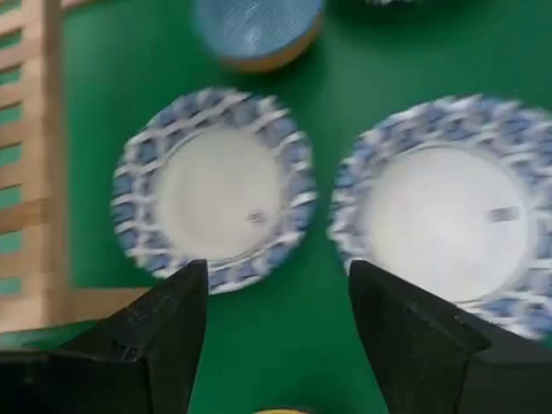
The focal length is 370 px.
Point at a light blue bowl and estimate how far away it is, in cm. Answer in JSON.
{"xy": [248, 28], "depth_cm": 34.1}
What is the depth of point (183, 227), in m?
0.363
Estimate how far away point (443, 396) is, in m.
0.065
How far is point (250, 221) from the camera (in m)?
0.350
